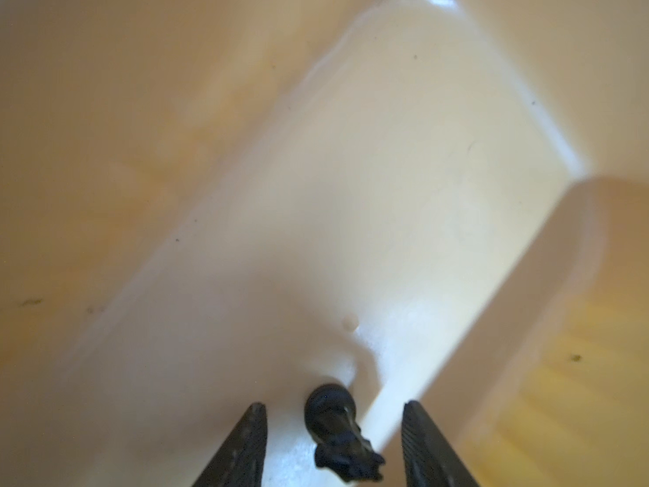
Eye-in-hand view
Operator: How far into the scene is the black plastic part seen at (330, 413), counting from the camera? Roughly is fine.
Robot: 10 cm
